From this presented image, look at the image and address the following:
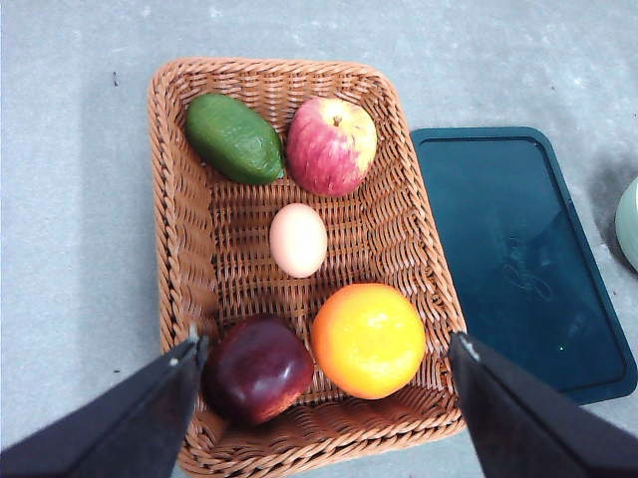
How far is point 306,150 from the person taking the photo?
335mm

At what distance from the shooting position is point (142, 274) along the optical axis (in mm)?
342

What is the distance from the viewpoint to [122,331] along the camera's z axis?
0.324 meters

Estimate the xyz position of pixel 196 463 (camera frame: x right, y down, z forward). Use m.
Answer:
(-0.073, 0.121, 0.245)

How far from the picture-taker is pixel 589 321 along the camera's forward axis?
41.0cm

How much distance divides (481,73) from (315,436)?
42.1cm

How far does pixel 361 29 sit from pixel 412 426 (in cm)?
40.2

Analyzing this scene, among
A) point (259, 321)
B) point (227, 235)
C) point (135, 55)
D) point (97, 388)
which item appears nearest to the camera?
point (259, 321)

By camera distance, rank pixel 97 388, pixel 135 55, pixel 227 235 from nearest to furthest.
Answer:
pixel 97 388, pixel 227 235, pixel 135 55

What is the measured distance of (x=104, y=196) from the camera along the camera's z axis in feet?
1.177

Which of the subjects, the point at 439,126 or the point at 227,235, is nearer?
the point at 227,235

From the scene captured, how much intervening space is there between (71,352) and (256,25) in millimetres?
345

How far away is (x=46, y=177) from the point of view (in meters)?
0.354

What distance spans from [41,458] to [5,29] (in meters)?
0.460

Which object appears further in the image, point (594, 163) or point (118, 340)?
point (594, 163)

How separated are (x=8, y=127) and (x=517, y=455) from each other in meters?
0.423

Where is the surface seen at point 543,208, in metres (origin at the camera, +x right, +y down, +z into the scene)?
(0.209, -0.029, 0.449)

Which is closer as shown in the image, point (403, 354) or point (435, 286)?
point (403, 354)

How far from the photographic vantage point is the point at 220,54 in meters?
0.437

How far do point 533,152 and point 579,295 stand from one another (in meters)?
0.153

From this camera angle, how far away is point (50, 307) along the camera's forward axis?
0.320 m

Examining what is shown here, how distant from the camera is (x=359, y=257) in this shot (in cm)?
37.7

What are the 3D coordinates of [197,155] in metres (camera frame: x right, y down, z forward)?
(-0.108, -0.067, 0.365)
